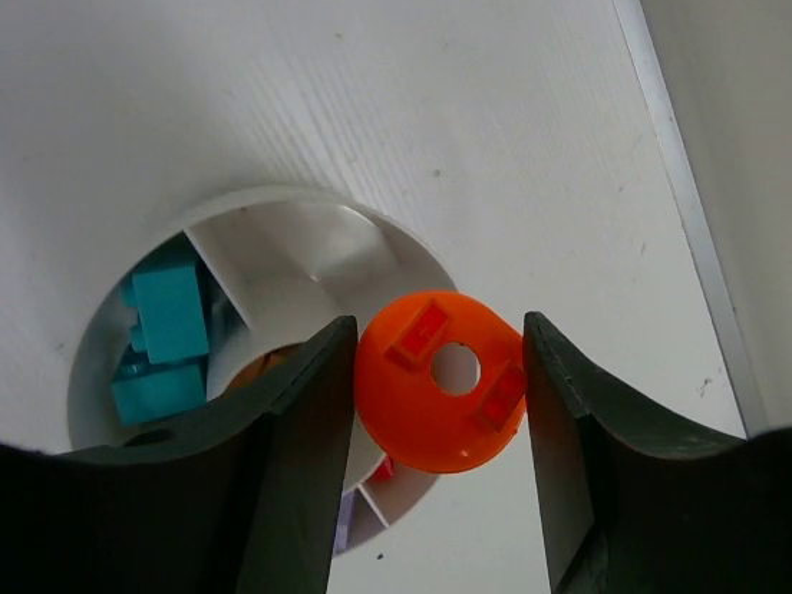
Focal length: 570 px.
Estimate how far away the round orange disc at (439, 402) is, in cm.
12.9
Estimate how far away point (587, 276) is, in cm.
36.8
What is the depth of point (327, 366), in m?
0.11
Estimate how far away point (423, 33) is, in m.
0.30
